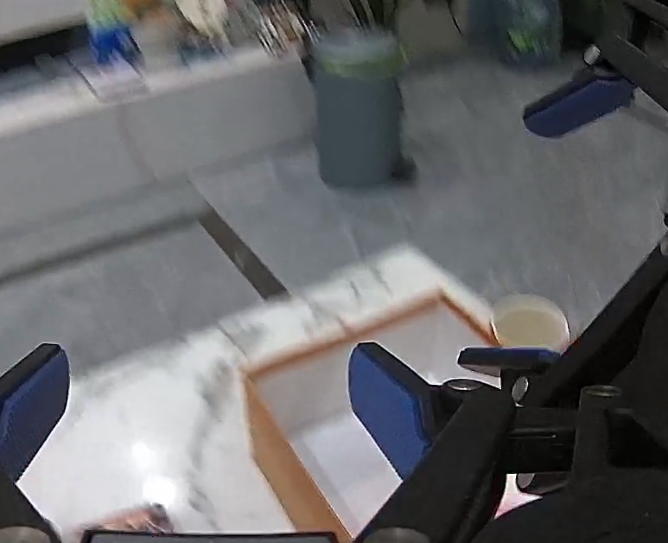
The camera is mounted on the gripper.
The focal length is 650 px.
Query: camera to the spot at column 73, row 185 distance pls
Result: 1.53 m
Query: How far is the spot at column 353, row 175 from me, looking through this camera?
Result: 1.66 m
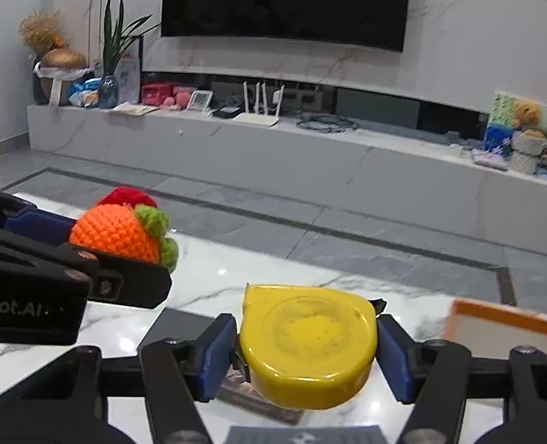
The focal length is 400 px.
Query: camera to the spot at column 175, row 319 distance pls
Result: 0.39 m
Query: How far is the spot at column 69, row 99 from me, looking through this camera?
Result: 2.04 m
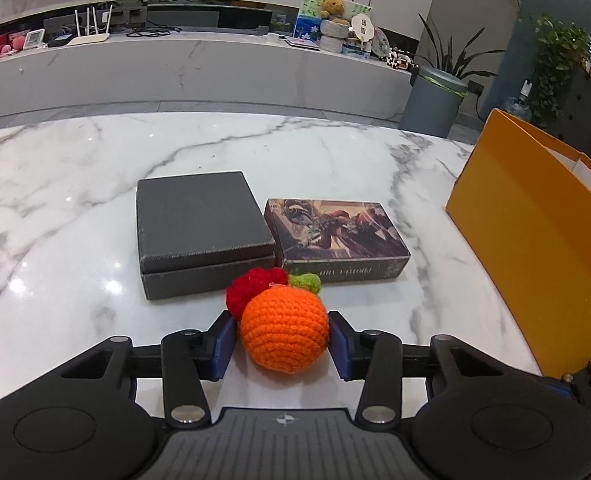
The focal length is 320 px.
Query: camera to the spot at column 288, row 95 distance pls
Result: 1.28 m
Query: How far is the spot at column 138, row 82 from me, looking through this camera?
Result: 1.09 m
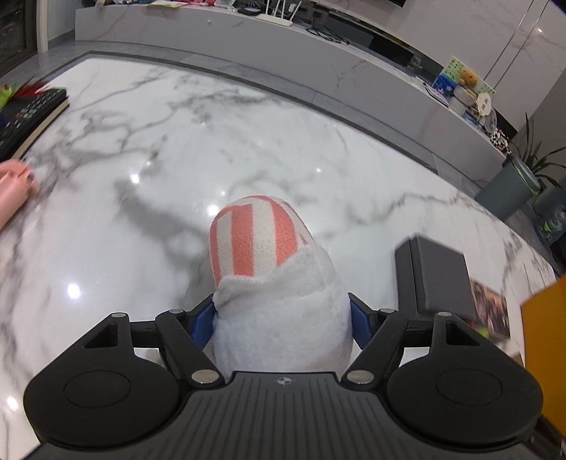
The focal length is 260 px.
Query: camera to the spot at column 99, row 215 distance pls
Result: 0.16 m
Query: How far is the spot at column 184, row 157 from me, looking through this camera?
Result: 0.21 m
